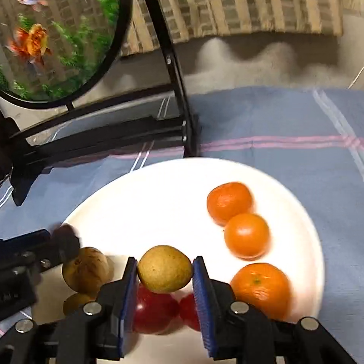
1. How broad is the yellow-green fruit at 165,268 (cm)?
3 centimeters
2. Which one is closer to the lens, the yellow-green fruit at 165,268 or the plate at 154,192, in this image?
the yellow-green fruit
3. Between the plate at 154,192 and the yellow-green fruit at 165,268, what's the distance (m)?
0.17 meters
